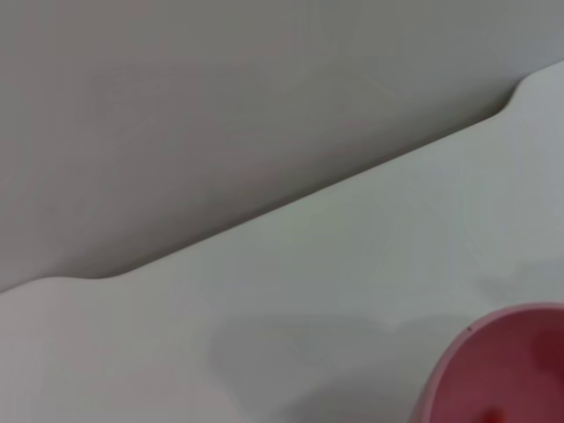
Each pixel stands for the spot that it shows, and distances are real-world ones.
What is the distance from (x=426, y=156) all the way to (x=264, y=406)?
0.22 meters

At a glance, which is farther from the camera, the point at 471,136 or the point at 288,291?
the point at 471,136

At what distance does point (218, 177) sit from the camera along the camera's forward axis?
0.36 metres

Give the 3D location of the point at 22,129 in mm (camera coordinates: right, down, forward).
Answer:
(-125, -42, 267)

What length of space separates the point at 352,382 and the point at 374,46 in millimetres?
207

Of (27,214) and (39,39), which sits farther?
(27,214)

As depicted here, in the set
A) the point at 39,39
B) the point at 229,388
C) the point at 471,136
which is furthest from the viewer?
the point at 471,136

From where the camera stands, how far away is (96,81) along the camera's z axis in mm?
268

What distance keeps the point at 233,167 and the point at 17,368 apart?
0.588ft

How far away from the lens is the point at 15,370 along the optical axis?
0.32 metres

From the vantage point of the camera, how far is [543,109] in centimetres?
42.1

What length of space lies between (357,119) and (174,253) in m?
0.16

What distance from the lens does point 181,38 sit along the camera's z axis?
0.27 metres

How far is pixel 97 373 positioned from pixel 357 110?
0.24 metres

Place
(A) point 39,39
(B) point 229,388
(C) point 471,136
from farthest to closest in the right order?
(C) point 471,136 → (B) point 229,388 → (A) point 39,39

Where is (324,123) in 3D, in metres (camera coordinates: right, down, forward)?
(0.034, -0.063, 0.377)

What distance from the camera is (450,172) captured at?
0.39m

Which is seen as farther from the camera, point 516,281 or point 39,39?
point 516,281

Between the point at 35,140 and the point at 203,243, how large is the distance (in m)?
0.13

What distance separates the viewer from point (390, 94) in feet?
1.28

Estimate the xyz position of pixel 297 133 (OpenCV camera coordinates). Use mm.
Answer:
(15, -55, 370)

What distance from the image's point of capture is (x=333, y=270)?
34.3 centimetres

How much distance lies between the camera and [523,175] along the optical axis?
0.38m
